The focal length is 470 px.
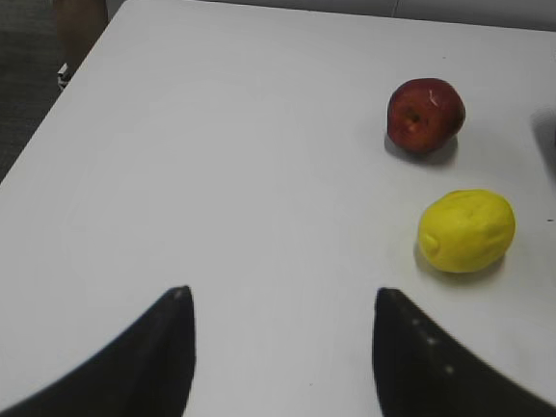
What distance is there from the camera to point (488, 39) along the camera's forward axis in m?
0.57

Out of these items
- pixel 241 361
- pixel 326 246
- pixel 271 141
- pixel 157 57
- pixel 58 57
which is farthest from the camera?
pixel 58 57

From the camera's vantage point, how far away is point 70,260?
14.86 inches

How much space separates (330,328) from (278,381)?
0.169 feet

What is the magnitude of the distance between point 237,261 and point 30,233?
175 millimetres

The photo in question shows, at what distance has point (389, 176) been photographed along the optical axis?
17.05 inches

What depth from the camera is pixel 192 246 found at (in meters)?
0.39

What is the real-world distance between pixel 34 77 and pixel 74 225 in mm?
1530

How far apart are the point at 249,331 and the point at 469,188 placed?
0.23 m

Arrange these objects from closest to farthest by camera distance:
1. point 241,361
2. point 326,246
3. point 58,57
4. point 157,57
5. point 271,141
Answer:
point 241,361 → point 326,246 → point 271,141 → point 157,57 → point 58,57

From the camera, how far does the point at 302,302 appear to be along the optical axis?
35.5 centimetres

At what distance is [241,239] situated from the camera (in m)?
0.39

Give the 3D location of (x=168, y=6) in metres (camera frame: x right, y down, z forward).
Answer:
(-0.143, -0.264, 0.614)

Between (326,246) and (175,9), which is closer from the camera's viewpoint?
(326,246)

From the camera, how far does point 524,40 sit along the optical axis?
0.57 meters

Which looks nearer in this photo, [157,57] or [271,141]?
[271,141]

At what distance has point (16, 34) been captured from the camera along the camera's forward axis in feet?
6.04

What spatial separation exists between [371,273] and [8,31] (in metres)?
2.01

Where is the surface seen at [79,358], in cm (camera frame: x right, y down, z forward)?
(-13.6, 10.3, 33.0)

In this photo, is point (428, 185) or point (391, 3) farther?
point (391, 3)

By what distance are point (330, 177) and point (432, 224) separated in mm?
113

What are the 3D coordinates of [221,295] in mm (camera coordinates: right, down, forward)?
(-43, 65, 359)

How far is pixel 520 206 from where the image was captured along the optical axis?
0.41 m
